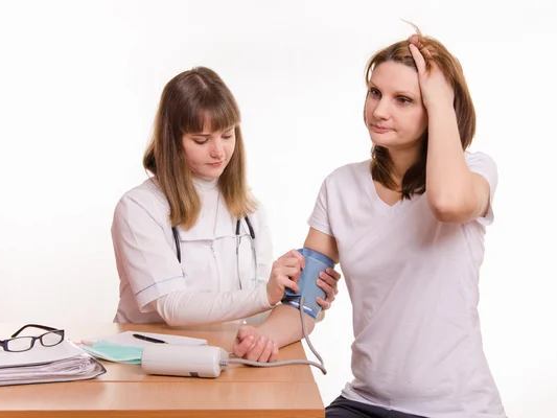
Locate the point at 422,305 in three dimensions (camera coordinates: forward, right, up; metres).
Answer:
(1.84, 0.33, -0.22)

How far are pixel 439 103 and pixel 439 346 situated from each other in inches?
21.3

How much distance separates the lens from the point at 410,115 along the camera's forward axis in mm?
1817

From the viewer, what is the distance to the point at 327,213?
80.6 inches

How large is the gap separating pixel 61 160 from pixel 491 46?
7.01 feet

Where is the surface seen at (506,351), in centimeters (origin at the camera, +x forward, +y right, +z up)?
(395, 112, -70)

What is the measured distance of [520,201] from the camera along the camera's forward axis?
392 cm

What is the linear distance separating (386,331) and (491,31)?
7.90 feet

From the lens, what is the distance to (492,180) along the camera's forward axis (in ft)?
5.96

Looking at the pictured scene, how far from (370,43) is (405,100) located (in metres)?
2.15

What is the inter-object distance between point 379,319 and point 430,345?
0.46 ft

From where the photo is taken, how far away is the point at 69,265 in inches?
154

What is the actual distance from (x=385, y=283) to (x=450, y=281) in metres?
0.16

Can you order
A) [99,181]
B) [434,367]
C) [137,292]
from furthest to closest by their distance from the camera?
[99,181]
[137,292]
[434,367]

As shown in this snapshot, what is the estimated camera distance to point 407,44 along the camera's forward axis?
186 cm

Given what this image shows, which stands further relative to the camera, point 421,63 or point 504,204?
point 504,204

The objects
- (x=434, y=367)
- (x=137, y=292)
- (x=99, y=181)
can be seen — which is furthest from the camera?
(x=99, y=181)

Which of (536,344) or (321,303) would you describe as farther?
(536,344)

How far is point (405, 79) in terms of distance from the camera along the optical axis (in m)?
1.82

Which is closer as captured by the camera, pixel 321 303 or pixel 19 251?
pixel 321 303

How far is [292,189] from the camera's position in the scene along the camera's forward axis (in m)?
3.90

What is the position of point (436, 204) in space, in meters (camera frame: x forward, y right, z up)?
(1.68, 0.33, 0.01)

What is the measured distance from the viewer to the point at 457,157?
67.3 inches
